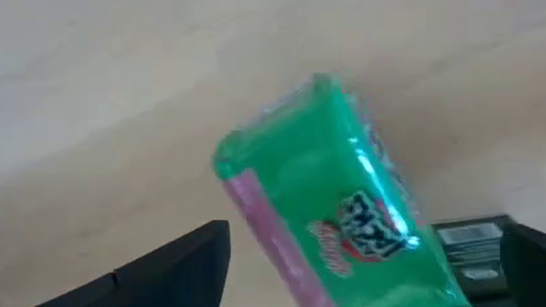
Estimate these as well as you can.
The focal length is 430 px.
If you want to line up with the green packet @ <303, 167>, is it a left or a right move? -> Left
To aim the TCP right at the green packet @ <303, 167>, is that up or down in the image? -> Up
